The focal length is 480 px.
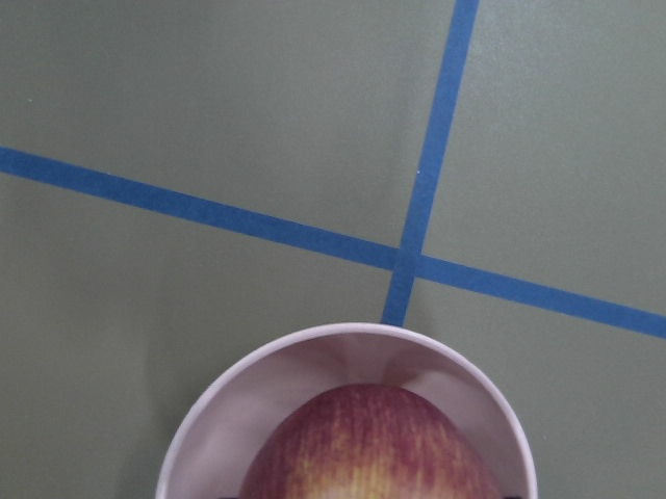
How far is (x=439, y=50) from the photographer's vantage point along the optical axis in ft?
0.675

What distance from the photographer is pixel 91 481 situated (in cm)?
19.7

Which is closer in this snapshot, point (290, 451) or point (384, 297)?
point (290, 451)

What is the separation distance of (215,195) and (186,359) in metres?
0.068

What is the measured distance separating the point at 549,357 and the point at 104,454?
19.4 cm

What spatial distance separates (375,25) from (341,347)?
0.134 m

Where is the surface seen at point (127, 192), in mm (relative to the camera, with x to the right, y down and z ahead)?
(-83, -24, 196)

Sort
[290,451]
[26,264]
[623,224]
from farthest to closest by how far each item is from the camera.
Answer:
[623,224]
[26,264]
[290,451]

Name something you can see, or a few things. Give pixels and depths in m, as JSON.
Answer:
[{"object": "bowl", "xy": [359, 359], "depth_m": 0.180}, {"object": "apple", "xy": [369, 447], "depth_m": 0.144}]

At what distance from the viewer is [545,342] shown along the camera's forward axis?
0.700 ft

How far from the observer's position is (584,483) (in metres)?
0.217

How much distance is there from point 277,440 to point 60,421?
3.93 inches

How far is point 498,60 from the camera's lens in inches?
8.20

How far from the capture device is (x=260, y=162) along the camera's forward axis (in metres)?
0.200

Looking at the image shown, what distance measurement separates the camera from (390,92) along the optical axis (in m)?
0.204

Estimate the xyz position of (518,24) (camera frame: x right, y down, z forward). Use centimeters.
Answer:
(8.0, -9.8, 20.9)

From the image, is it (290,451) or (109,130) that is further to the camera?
(109,130)

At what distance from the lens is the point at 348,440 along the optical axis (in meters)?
0.146
